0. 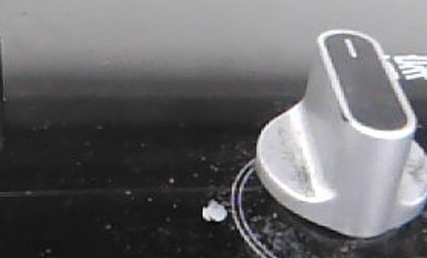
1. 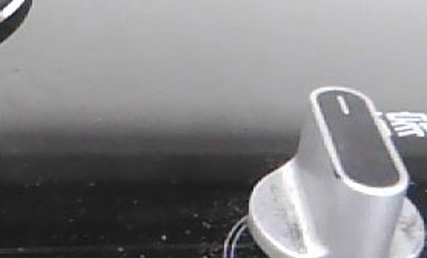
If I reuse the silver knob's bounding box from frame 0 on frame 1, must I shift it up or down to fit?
down
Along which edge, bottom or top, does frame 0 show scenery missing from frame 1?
bottom
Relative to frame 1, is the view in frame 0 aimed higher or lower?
lower
